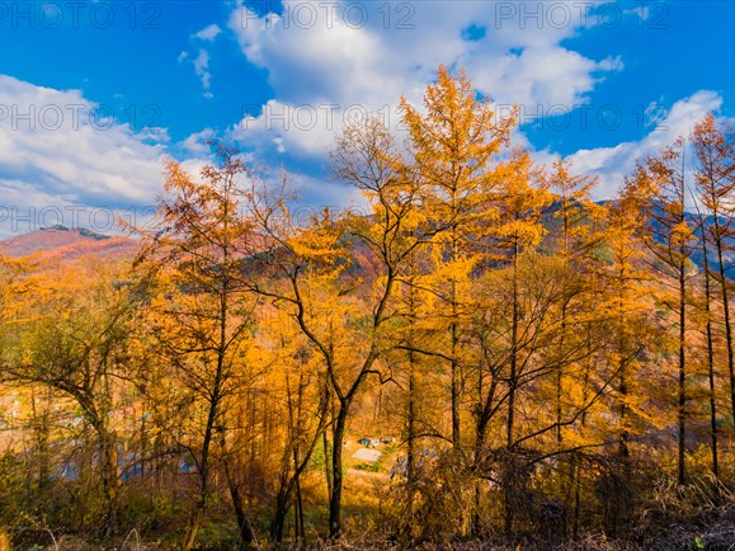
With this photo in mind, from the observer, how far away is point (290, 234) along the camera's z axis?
30.3 ft

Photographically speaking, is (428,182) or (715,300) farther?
(715,300)

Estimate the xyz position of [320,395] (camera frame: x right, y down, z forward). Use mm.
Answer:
(-1436, 3660, 11407)

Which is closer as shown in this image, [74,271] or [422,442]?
[422,442]

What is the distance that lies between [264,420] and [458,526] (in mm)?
9732

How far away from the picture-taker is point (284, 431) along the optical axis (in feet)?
50.1

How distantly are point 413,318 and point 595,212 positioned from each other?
862 centimetres

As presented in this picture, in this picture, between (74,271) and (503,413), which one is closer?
(503,413)

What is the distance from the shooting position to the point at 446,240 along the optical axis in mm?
10105

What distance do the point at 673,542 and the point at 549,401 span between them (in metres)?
9.52

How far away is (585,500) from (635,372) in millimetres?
7990

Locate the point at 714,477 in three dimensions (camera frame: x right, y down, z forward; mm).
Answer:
(4807, 2808, 5214)

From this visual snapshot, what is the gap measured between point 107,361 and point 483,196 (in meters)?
11.2

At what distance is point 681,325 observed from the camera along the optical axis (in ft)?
41.1

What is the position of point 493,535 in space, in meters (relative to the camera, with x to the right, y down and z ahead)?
(1.56, 3.22, 4.64)

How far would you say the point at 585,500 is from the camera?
726 centimetres

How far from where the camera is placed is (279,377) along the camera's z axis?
40.2 ft

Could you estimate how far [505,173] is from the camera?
10.2 metres

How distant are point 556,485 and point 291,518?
1389 cm

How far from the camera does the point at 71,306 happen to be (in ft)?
49.3

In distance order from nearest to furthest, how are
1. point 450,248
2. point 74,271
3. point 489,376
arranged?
point 489,376, point 450,248, point 74,271

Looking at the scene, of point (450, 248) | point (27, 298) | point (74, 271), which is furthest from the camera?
point (74, 271)

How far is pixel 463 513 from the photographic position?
17.6 ft
